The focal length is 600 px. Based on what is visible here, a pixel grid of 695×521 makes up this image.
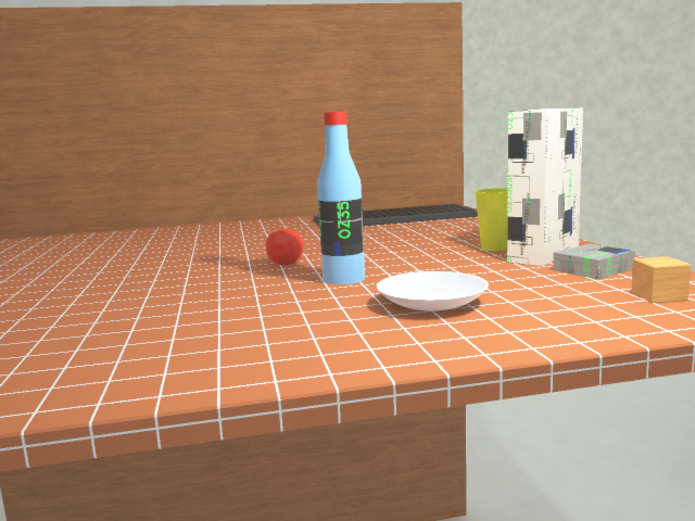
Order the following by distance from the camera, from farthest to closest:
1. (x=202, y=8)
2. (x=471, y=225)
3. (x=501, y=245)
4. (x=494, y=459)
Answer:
(x=494, y=459) → (x=202, y=8) → (x=471, y=225) → (x=501, y=245)

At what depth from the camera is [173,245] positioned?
46.85 inches

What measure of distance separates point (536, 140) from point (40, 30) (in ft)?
3.597

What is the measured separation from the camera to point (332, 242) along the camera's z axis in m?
0.819

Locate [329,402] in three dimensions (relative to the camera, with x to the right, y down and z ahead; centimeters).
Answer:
(-1.5, 11.6, 49.5)

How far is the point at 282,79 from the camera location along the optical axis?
1.437m

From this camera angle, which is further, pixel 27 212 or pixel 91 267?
pixel 27 212

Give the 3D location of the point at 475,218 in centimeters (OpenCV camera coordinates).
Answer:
(28.2, -9.2, 133.3)

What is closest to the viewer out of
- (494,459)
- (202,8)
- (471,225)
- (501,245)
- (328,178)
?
(328,178)

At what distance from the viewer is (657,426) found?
224.4cm

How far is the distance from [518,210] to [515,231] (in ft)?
0.107

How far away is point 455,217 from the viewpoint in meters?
1.348

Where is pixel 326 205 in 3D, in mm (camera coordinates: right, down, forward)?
(-28, -74, 811)

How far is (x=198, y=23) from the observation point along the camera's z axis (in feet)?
4.510

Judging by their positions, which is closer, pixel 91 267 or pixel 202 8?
pixel 91 267

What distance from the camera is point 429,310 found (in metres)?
0.691

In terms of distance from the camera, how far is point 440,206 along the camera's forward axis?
1.426 meters

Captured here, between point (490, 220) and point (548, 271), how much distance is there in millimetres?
168

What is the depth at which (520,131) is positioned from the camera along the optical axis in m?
0.854

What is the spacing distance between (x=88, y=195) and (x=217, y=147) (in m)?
0.318

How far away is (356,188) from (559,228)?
325mm

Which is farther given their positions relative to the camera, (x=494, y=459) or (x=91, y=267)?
(x=494, y=459)

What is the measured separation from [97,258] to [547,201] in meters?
0.782
